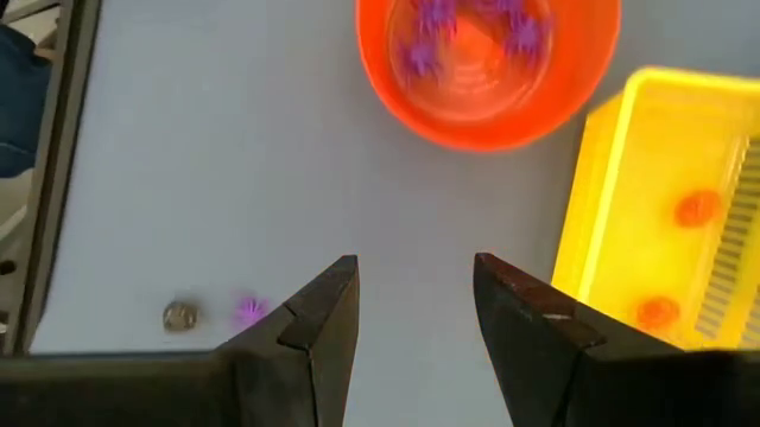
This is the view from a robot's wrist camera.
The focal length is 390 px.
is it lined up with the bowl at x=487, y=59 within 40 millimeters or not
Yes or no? No.
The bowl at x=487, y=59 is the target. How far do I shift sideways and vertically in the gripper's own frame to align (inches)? Right 2.0 inches, then up 2.4 inches.
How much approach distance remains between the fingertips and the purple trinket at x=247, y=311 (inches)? 4.4 inches.
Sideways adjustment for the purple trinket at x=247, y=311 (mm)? Left 93 millimeters.
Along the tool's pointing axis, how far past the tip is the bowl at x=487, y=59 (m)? 0.135 meters.
